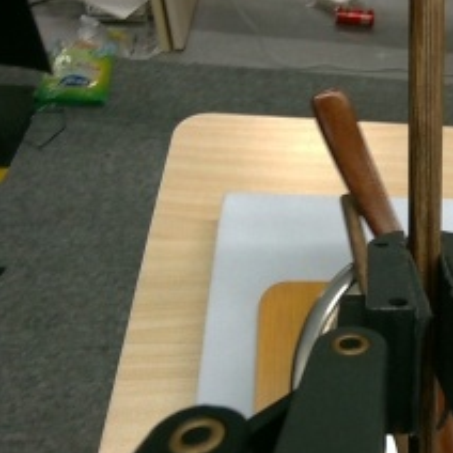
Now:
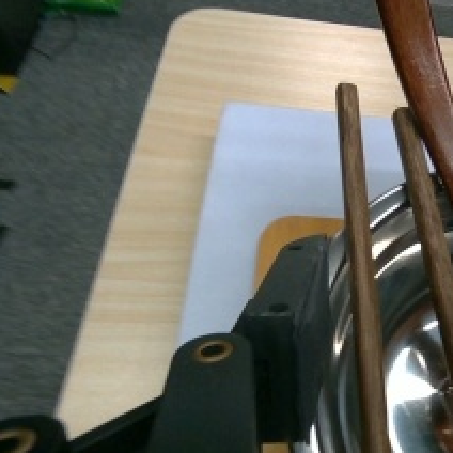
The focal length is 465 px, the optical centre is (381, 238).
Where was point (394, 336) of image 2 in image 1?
hidden
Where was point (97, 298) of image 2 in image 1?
[125, 360]
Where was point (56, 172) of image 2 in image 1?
[45, 255]
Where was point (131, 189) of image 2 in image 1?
[148, 268]
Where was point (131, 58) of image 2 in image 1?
[118, 144]
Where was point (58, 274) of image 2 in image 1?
[47, 356]
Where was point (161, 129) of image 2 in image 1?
[170, 217]
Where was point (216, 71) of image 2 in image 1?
[214, 165]
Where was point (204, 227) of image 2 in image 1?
[213, 295]
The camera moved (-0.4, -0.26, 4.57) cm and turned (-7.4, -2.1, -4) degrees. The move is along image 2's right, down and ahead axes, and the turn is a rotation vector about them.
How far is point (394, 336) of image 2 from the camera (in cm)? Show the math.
In image 1: hidden, so can't triangulate
Depth: about 15.3 cm
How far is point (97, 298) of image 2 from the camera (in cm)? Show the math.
In image 1: (125, 360)
Lens distortion: small
Corrected for the turn = (125, 360) rotated by (7.4, 2.1, 4) degrees = (147, 279)
Shift in x = 147 - 97 = 50 px
Pixels from centre = 147 - 381 = -234 px
Depth = (focal length * move right - pixels from centre * move ahead) / shift = (465 * (-0.4) - (-234) * 4.57) / 50 = (-186 - (-1069.38)) / 50 = 883.38 / 50 = 17.7 cm
